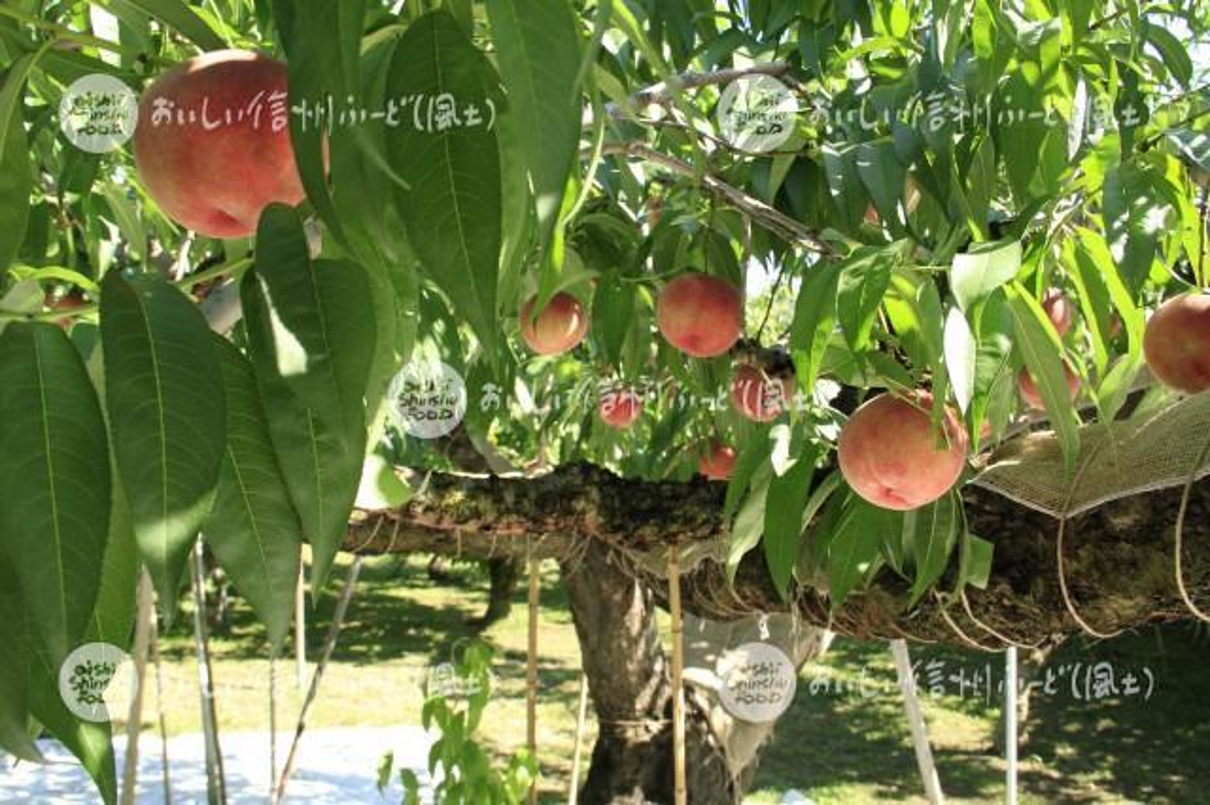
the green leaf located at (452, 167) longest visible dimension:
13.9 centimeters
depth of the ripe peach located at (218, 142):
75.2 centimeters
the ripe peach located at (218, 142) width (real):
8.1 centimeters
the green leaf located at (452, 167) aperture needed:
4.0 centimeters
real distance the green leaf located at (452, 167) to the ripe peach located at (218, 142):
11.9 centimeters
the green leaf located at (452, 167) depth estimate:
70.1 centimeters
